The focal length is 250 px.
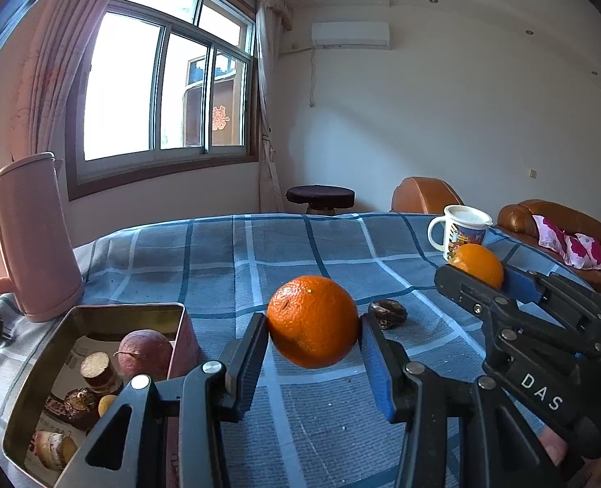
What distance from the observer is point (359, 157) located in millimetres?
2427

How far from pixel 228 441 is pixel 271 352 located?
98 mm

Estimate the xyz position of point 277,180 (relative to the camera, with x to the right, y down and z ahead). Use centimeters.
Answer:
(-23.3, -64.4, 250.0)

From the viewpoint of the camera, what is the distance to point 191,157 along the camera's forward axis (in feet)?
5.094

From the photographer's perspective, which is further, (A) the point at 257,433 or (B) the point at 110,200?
(B) the point at 110,200

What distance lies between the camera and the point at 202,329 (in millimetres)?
248

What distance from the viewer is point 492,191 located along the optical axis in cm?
208.2

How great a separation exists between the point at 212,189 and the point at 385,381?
1.904 metres

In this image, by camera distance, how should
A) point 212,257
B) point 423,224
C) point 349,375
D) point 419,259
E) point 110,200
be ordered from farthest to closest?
1. point 110,200
2. point 423,224
3. point 419,259
4. point 212,257
5. point 349,375

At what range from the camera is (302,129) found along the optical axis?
2476 mm

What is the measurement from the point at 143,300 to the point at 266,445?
0.841ft

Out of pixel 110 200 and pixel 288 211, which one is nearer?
pixel 110 200

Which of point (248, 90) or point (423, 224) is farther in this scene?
point (248, 90)

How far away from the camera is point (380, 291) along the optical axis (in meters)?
0.326

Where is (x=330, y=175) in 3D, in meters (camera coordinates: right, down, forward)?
(0.313, -0.722, 2.578)

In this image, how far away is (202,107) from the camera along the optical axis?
1606mm

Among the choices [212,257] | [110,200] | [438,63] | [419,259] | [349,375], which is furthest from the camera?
[438,63]

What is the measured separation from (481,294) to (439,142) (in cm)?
262.4

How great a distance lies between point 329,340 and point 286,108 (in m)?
2.778

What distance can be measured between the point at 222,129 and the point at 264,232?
77.70 inches

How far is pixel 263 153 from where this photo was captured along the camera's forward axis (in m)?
2.383

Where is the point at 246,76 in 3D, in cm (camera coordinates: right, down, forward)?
(-53.6, -160.7, 198.0)

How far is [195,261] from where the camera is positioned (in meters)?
0.364
